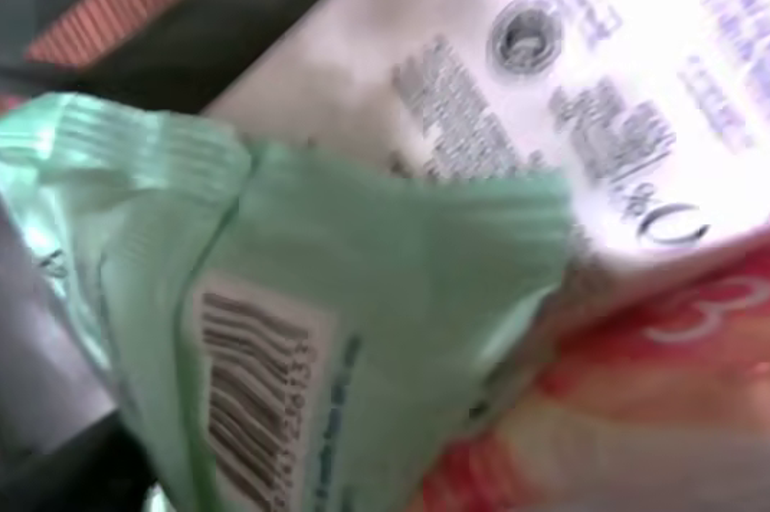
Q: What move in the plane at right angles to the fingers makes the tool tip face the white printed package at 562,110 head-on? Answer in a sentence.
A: The end effector points straight at the white printed package at 562,110 after shifting 0.03 m right and 0.06 m up.
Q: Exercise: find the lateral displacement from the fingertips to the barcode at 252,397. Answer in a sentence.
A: For the fingers to line up with the barcode at 252,397, the hand should shift 0.01 m left.
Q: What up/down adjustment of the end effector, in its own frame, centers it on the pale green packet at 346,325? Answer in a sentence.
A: According to the wrist camera, the pale green packet at 346,325 sits relative to the claw's center line at 0.04 m up.
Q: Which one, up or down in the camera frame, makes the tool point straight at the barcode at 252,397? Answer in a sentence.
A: In the camera picture, the vertical way to aim at the barcode at 252,397 is up.
